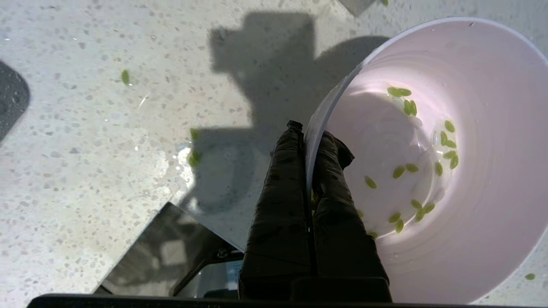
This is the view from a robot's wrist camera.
point (16, 118) depth (inches)	6.6
spatial distance point (349, 39) to point (148, 232) (inches)	7.7
measured depth of point (349, 39) (inches)	7.8
